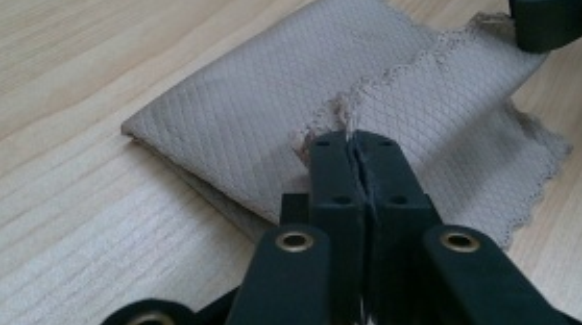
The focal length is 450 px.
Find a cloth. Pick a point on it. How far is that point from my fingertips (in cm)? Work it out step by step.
Where the fingertips would meet: pixel (343, 174), depth ≈ 11.4 cm
Cloth: pixel (349, 69), depth ≈ 17.9 cm
Forward = object depth - fingertip depth = 17.9 - 11.4 = 6.5 cm
Right of the fingertips ≈ 0.8 cm
Down from the fingertips ≈ -3.7 cm
Total distance = √(forward² + right² + down²) = √(6.5² + 0.8² + (-3.7)²) = 7.5 cm
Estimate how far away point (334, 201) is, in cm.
8.1
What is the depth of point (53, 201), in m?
0.138
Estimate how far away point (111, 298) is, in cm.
12.4
